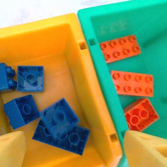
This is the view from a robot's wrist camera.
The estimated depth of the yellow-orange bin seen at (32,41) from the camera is 14.1cm.
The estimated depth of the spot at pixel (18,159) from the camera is 7.9cm.
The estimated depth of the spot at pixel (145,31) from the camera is 20.7cm.
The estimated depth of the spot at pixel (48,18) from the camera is 13.0cm.
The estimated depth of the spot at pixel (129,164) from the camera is 8.7cm.
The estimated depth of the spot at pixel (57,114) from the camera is 16.7cm.
